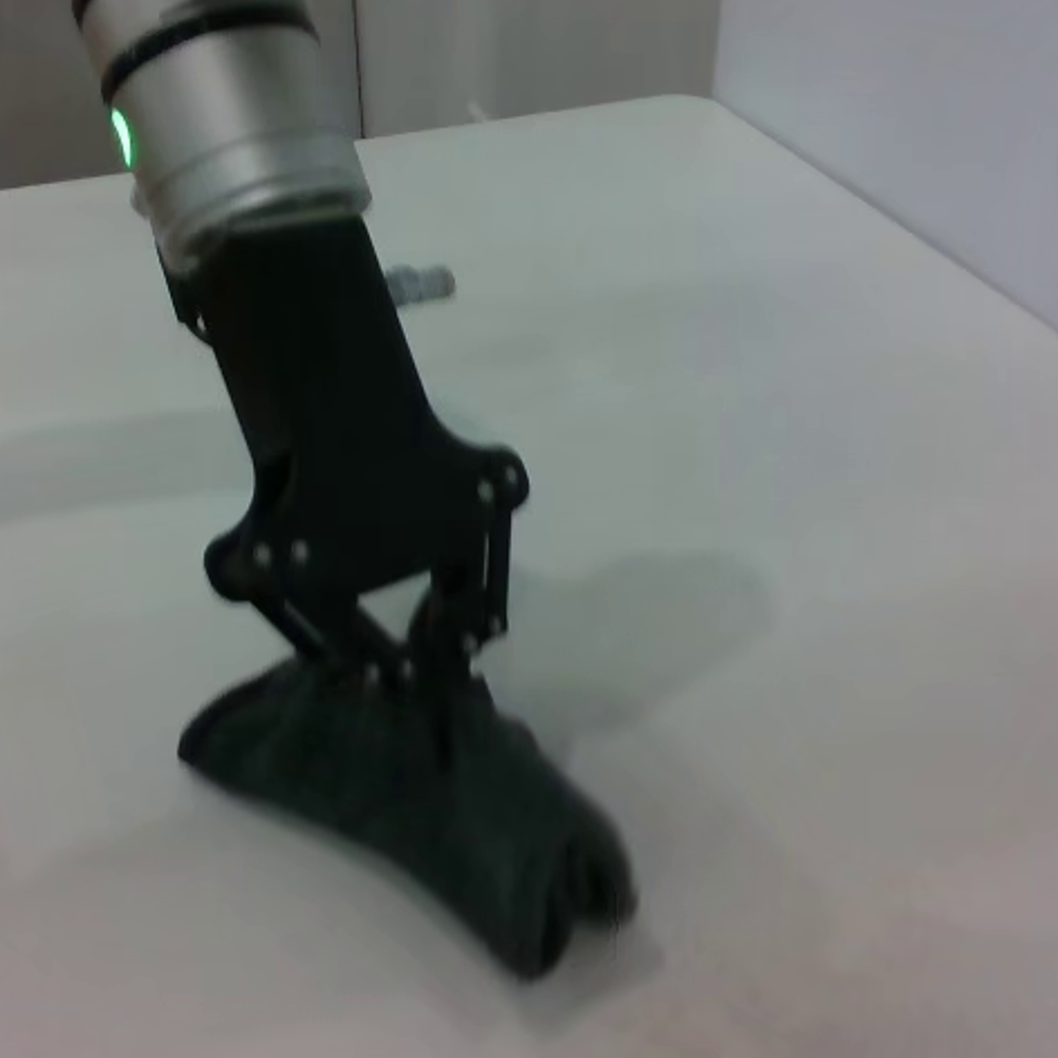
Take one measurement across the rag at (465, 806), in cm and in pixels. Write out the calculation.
True size ≈ 12.4 cm
Edges: (260, 676), (632, 911)
Size in the image = sqrt((632 - 260)^2 + (911 - 676)^2) = 440 px
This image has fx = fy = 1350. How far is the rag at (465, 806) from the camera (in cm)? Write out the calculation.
Depth = focal length * true size / size in the image = 1350 * 12.4 / 440 = 38.0 cm
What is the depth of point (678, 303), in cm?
62.7
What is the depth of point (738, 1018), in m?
0.34
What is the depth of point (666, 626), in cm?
45.5
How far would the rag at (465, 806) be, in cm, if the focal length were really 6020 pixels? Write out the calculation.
Depth = focal length * true size / size in the image = 6020 * 12.4 / 440 = 169.7 cm
